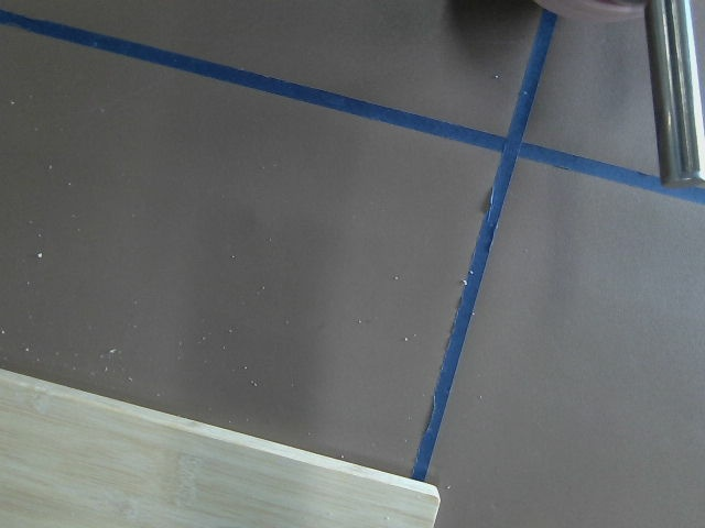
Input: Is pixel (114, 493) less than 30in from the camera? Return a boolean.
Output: true
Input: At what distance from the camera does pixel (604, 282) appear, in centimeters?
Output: Pixel (604, 282) sits about 34.6cm away.
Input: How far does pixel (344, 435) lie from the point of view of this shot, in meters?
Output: Looks like 0.360m.
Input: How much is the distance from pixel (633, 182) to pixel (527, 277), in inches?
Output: I'd say 3.7in.
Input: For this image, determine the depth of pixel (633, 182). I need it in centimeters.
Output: Approximately 34.1cm.
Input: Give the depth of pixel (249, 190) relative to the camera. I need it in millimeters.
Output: That's 349mm.
